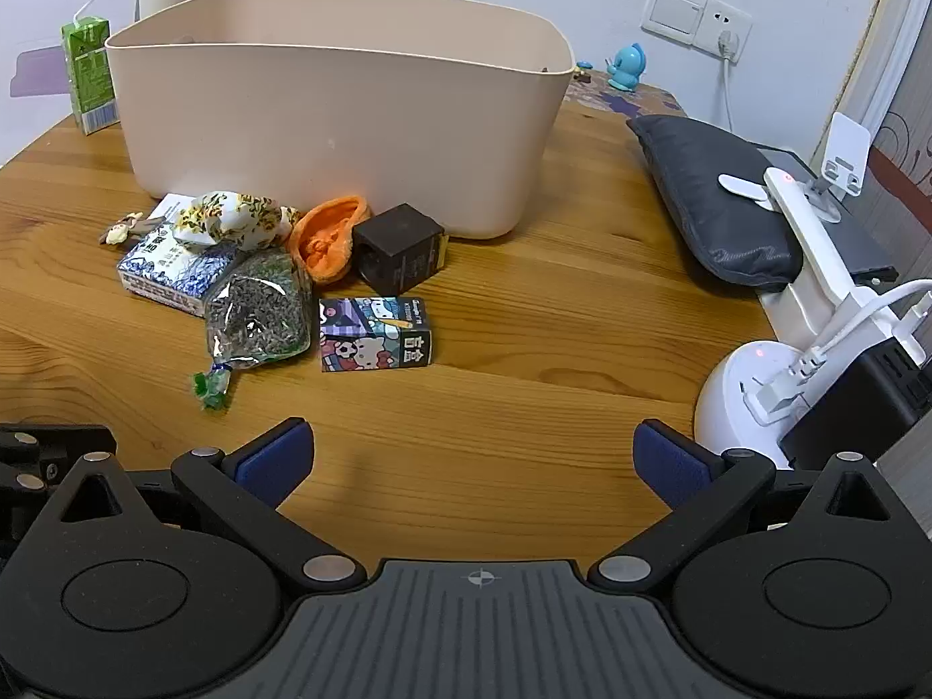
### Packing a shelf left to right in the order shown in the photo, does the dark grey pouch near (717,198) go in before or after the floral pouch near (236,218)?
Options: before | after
after

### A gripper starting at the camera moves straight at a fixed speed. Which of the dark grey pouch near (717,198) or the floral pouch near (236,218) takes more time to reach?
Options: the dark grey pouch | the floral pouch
the dark grey pouch

